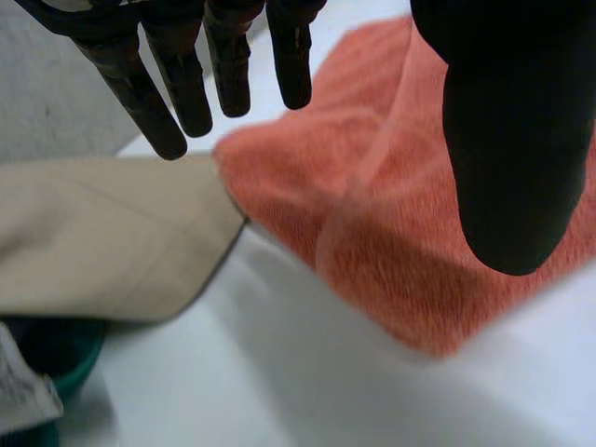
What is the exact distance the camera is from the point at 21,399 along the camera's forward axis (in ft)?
0.479
